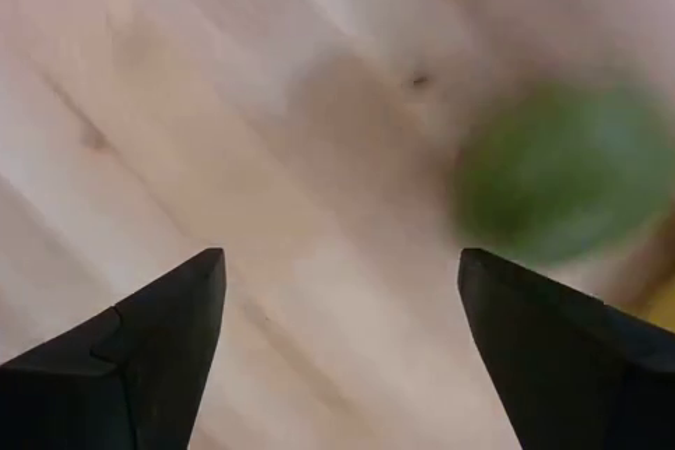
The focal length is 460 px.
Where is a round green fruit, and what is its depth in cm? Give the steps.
Location: (570, 169)
Endpoints: (534, 89), (595, 251)
Span in the image = sqrt((595 - 534)^2 + (251 - 89)^2) = 173 px
Real span: about 5.8 cm
Distance = focal length * real span / span in the image = 460 * 5.8 / 173 = 15.4 cm
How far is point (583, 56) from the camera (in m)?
0.135
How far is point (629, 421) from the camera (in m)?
0.059
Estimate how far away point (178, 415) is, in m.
0.078
